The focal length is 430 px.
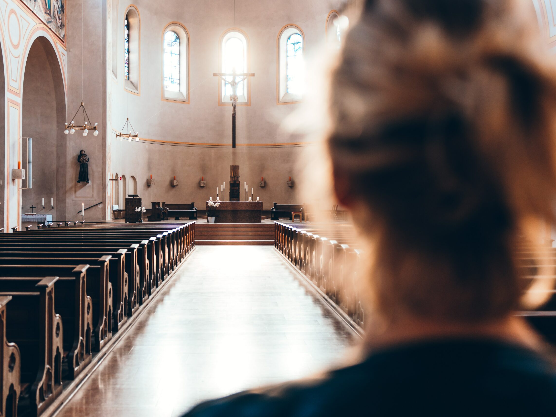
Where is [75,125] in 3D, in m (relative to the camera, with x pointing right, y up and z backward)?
(-6.49, 2.67, -13.68)

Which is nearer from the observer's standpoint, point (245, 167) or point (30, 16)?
point (30, 16)

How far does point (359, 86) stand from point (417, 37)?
0.08 m

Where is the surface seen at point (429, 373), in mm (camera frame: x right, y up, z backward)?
(152, -166, -437)

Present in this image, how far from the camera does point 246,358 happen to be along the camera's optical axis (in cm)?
366

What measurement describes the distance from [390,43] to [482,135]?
144 mm

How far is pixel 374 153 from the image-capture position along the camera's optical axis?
1.57 feet

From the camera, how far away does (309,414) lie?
0.43 metres

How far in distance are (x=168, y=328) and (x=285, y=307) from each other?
155 centimetres

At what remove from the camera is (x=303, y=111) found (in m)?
0.59

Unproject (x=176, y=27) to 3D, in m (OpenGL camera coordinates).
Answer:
(-4.59, 8.19, -19.47)

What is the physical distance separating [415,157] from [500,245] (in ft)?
0.48

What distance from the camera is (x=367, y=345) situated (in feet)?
1.70

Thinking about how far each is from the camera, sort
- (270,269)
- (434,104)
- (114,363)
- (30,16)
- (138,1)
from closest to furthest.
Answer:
(434,104), (114,363), (270,269), (30,16), (138,1)

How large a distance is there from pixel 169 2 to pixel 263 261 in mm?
14626

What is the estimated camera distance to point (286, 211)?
18.4 meters

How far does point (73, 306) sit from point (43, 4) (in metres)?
11.6

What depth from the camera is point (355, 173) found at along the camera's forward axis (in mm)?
499

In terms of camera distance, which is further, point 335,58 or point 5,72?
point 5,72

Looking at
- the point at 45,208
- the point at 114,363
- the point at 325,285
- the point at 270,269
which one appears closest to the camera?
the point at 114,363

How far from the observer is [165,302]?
5.65m

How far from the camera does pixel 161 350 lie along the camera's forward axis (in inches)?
150

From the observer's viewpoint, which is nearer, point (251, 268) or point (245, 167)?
point (251, 268)
